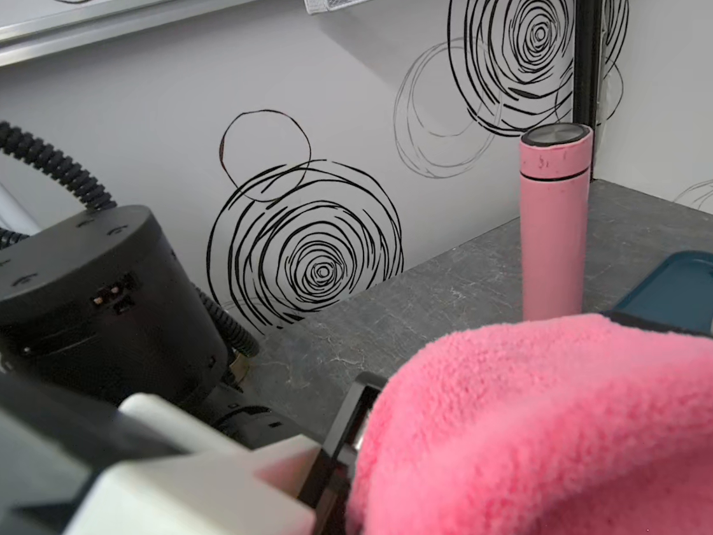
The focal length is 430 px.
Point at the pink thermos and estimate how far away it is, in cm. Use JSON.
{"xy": [552, 222], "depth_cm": 41.3}
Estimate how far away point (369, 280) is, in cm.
74.2
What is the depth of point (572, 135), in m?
0.379
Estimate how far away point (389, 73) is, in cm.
61.9
